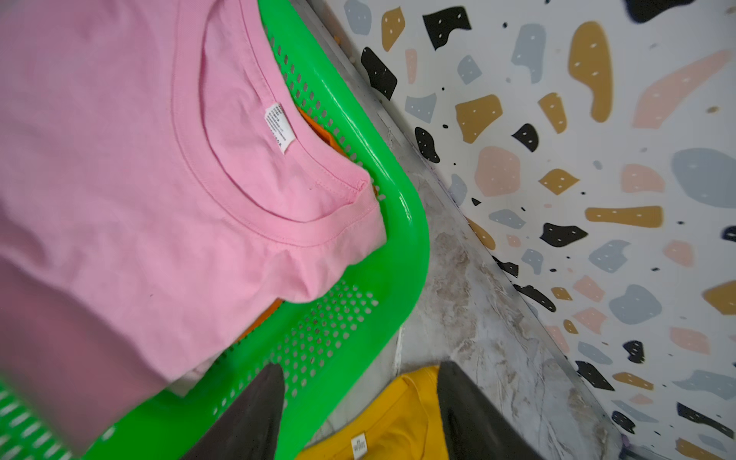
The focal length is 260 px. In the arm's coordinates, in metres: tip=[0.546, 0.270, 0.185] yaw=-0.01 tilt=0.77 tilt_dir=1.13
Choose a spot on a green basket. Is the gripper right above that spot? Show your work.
Green basket: at (326, 337)
Where the gripper would land: (307, 331)
Offset right in the image ≈ 0.010 m
Offset up in the image ≈ -0.002 m
Image right, in the arm's axes = (cos(yaw), sin(yaw)) = (cos(-0.01), sin(-0.01)) = (1.000, -0.010)
Image up, in the arm's axes = (-sin(yaw), cos(yaw)) = (0.010, 1.000)
Move = offset right × image right + offset up × image up = 0.010 × (1.000, -0.010) + (-0.002) × (0.010, 1.000) = (0.010, -0.002) m
Target = tip + move = (0.546, 0.270) + (0.010, -0.002) = (0.556, 0.268) m
Length of the move = √(0.010² + (-0.002)²) = 0.010 m
Lined up (within 0.02 m)? 0.010 < 0.02, so yes
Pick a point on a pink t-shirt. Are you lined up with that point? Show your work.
Pink t-shirt: at (165, 222)
Where the gripper would land: (307, 331)
Offset right in the image ≈ -0.101 m
Offset up in the image ≈ 0.070 m
Image right, in the arm's axes = (cos(yaw), sin(yaw)) = (cos(-0.01), sin(-0.01)) = (1.000, -0.010)
Image up, in the arm's axes = (-sin(yaw), cos(yaw)) = (0.010, 1.000)
Move = offset right × image right + offset up × image up = -0.101 × (1.000, -0.010) + 0.070 × (0.010, 1.000) = (-0.100, 0.071) m
Target = tip + move = (0.546, 0.270) + (-0.100, 0.071) = (0.446, 0.341) m
Length of the move = √((-0.100)² + 0.071²) = 0.123 m
Lined up (within 0.02 m)? 0.123 ≥ 0.02, so no
